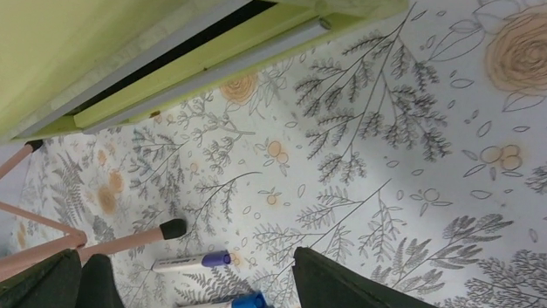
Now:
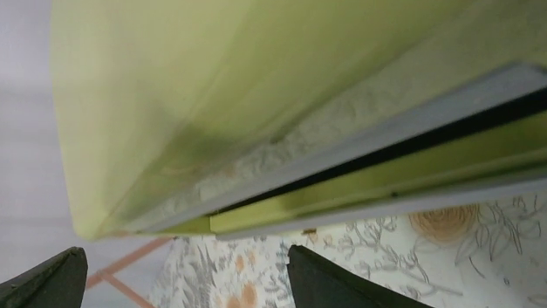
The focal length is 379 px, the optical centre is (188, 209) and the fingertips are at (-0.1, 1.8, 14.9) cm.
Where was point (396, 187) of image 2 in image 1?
[205, 63]
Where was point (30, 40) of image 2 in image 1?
out of view
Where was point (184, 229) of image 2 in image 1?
[52, 130]
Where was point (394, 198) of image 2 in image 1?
[206, 71]
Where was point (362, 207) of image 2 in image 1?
[189, 82]
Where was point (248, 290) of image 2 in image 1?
[114, 177]
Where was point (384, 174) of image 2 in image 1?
[196, 56]
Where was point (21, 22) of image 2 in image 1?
out of view
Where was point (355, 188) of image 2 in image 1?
[178, 70]
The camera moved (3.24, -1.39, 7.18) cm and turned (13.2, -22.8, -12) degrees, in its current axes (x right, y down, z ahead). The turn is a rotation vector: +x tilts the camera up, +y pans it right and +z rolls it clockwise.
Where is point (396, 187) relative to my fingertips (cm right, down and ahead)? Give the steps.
In image 1: (205, 63)
Lens distortion: small
With the camera's turn undone = (205, 63) rotated by (-13.2, 22.8, 12) degrees = (385, 170)
Shift in y = 170 - 187 = -17 px
Pixels from centre = 170 - 209 = -39 px
Depth = (focal length · move down - pixels from centre · move ahead) / shift = (379 · (-1.39) - (-39) · 7.18) / (-17) = (-526.81 - (-280.02)) / (-17) = -246.79 / (-17) = 14.5 cm
Right of the camera = (x - centre x) · depth / focal length = (396 - 188) · 14.5 / 379 = 8.0 cm
Down from the camera = (y - centre y) · depth / focal length = (187 - 209) · 14.5 / 379 = -0.8 cm
Offset = (right, down, depth) - fingertips = (8.0, -0.8, 14.5) - (-0.1, 1.8, 14.9) = (8.1, -2.6, -0.4) cm
Between the fingers? no
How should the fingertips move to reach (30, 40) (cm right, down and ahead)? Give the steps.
In image 1: out of view, so can't triangulate
Depth by eye ≈ 31.7 cm
Right of the camera ≈ -13.4 cm
Down from the camera ≈ -14.3 cm
Offset = (right, down, depth) - fingertips = (-13.4, -14.3, 31.7) - (-0.1, 1.8, 14.9) = (-13.3, -16.1, 16.8) cm
Between the fingers? no
